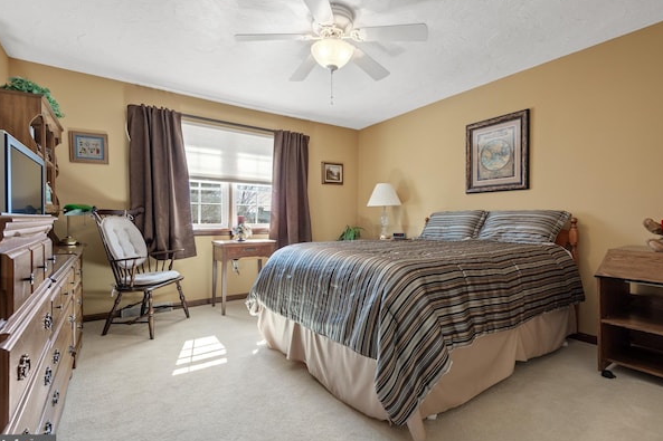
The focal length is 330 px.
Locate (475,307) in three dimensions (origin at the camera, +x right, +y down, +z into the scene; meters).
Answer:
(0.78, 0.47, 1.74)

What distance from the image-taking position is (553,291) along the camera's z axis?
227 cm

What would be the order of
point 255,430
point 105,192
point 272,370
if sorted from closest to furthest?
1. point 255,430
2. point 272,370
3. point 105,192

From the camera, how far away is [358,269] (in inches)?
70.8

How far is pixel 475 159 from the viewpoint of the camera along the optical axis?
3495 millimetres

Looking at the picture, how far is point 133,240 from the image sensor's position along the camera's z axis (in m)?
3.15

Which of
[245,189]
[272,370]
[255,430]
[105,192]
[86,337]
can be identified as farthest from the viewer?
[245,189]

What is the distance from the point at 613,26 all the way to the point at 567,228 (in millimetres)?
1551

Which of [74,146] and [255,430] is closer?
[255,430]

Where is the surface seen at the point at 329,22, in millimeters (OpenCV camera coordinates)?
(-13, -1329, 2197)

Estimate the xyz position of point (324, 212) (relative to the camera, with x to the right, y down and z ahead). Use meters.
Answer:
(-0.10, -0.12, 4.88)

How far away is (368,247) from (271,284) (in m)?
0.78

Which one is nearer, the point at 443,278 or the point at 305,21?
the point at 443,278

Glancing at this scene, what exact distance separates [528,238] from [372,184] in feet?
8.47

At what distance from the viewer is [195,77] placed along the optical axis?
3285 mm

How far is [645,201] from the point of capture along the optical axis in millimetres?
2376

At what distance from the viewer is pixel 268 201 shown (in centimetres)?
443

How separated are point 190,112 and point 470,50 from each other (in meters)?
2.98

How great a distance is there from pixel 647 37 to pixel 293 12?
2593 mm

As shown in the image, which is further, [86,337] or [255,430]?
[86,337]

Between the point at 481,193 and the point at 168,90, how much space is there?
141 inches

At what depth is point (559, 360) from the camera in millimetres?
2306

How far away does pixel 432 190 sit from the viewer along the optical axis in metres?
4.02
